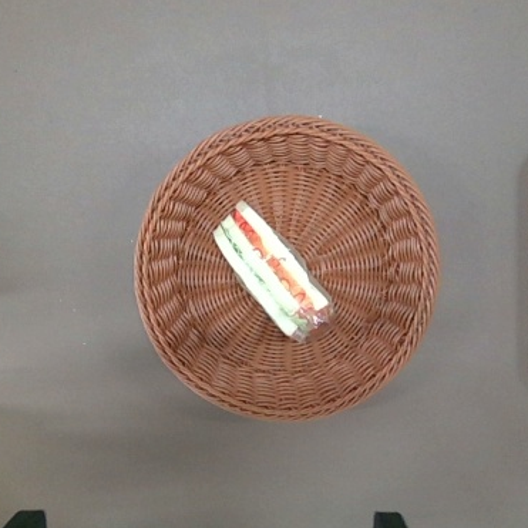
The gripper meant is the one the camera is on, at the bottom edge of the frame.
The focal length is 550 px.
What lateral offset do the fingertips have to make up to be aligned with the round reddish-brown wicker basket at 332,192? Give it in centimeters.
Right: 9.1 cm

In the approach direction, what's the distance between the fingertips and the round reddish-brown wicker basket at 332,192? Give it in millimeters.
414 mm

